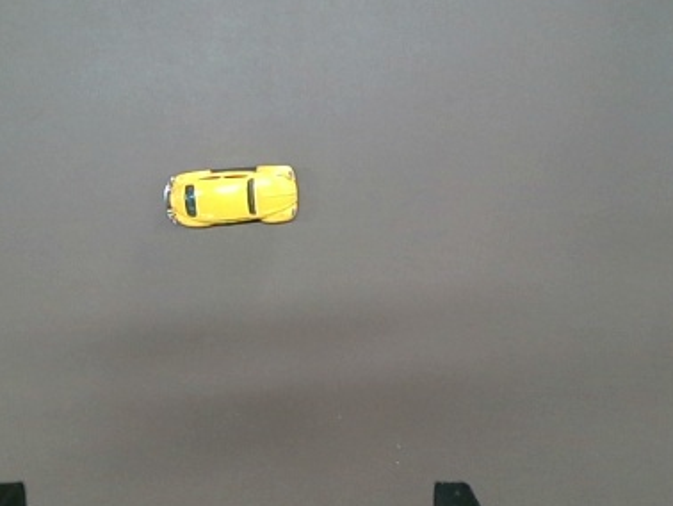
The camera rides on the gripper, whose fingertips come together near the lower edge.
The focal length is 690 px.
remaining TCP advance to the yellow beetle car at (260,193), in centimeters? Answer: Estimated 41.0 centimeters.
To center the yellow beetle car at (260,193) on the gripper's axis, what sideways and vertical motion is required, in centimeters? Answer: Move the gripper 0.3 centimeters left and 6.1 centimeters up.
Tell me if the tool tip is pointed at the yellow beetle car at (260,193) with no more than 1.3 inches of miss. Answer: No
